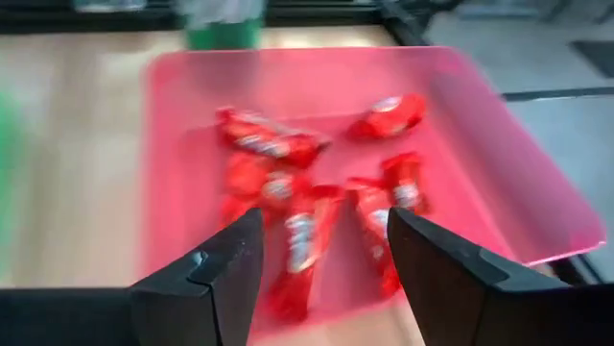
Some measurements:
How far away does the spot at pixel (577,192) sit from the point where this was shot, in centimetres? 18.8
Do you think the spot at pixel (431,303) or the spot at pixel (51,190) is closer to the camera? spot at pixel (431,303)
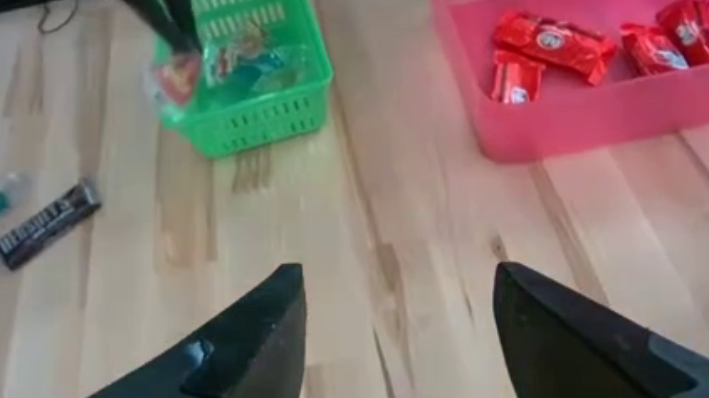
How far away does the spot at pixel (664,209) sit from the point where this was shot, in centimetres? 32.7
Do you think the spot at pixel (84,125) or the spot at pixel (313,274) is closer to the camera? spot at pixel (313,274)
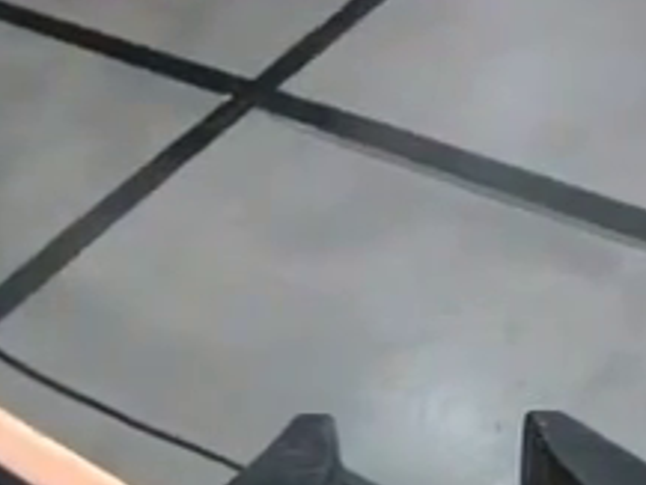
How far away does the spot at pixel (138,441) sit from the point where this was shot, in centimetres? 143.7
Do you think the spot at pixel (272,120) or the spot at pixel (177,468) is closer to the camera? spot at pixel (177,468)
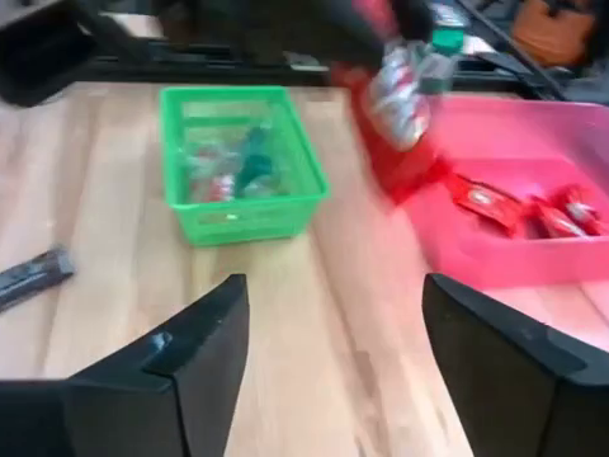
How far away does the spot at pixel (556,188) sit from the point where this was shot, in centimetres? 42.7
Do you think the spot at pixel (453,150) or the spot at pixel (341,434) is closer to the camera? spot at pixel (341,434)
